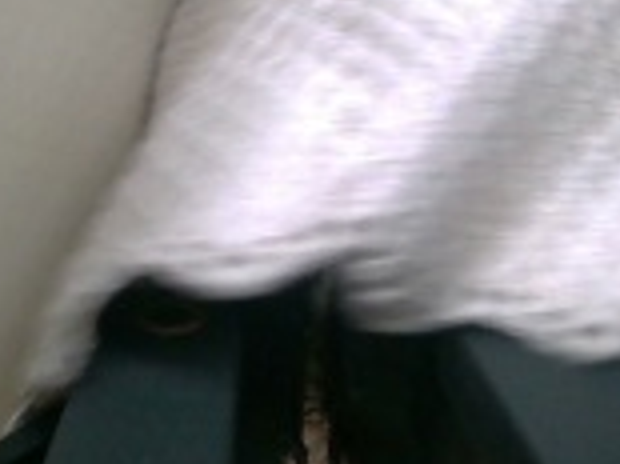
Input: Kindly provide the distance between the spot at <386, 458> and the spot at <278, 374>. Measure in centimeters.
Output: 1.3 centimeters.
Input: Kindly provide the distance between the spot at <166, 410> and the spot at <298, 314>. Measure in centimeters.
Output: 2.0 centimeters.
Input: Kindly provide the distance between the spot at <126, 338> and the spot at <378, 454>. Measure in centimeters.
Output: 2.7 centimeters.
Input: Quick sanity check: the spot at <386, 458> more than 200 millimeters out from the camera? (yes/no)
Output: No.
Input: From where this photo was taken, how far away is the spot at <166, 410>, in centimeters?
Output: 6.4 centimeters.
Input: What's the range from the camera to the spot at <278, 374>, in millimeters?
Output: 81 millimeters.
